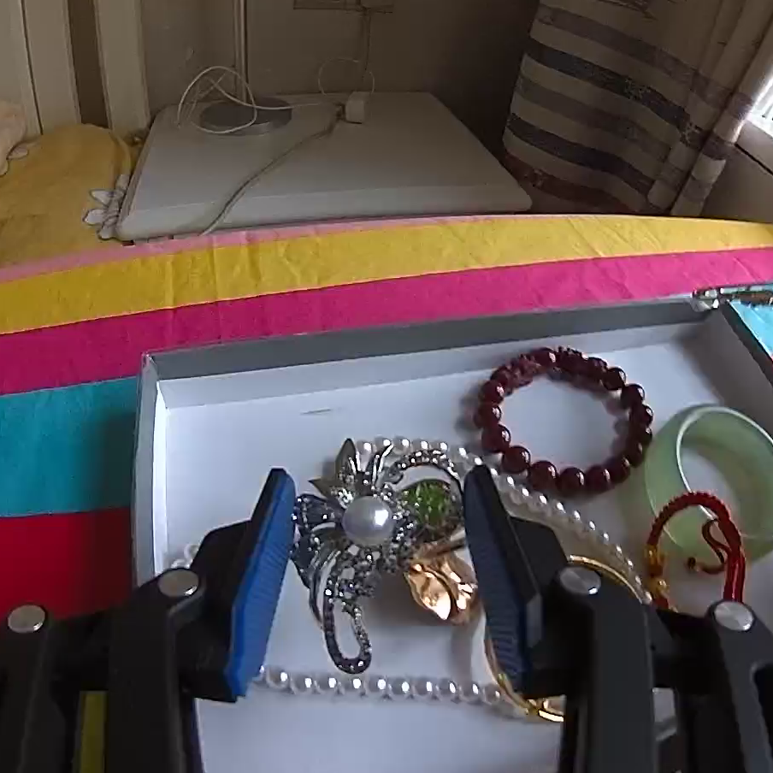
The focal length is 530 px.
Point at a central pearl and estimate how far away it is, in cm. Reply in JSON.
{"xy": [370, 522], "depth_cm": 11.6}
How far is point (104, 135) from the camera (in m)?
0.72
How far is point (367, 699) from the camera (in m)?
0.14
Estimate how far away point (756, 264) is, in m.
0.35
